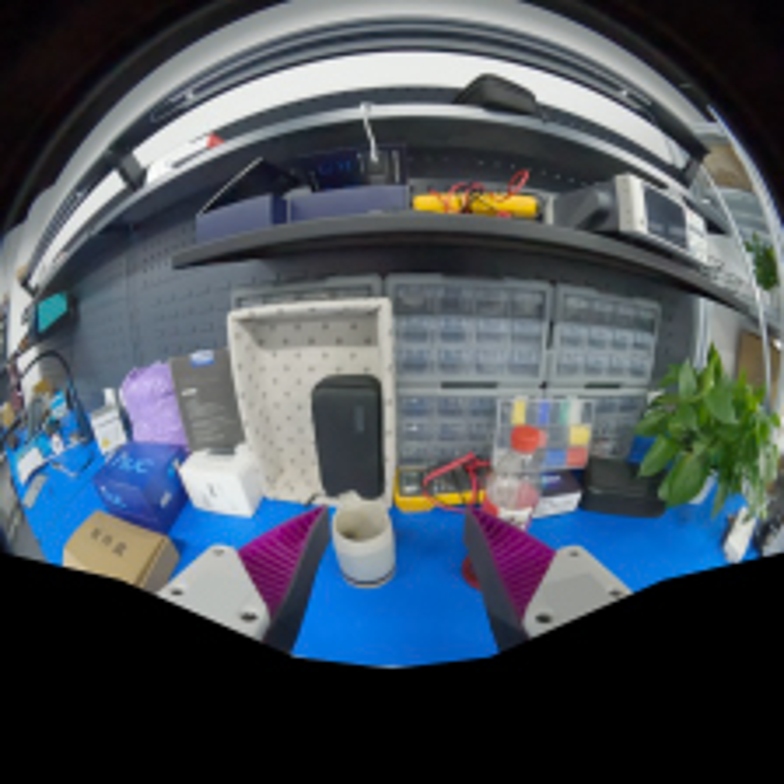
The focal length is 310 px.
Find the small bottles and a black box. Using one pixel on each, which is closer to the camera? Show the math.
Small bottles: pixel (512, 491), depth ≈ 38.8 cm
Black box: pixel (348, 435), depth ≈ 59.7 cm
Compare the depths: 38.8 < 59.7
Closer to the camera: small bottles
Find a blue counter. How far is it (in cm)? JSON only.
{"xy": [404, 603], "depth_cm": 42.6}
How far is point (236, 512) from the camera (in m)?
0.624
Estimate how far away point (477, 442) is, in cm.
71.1
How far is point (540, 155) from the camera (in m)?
0.527
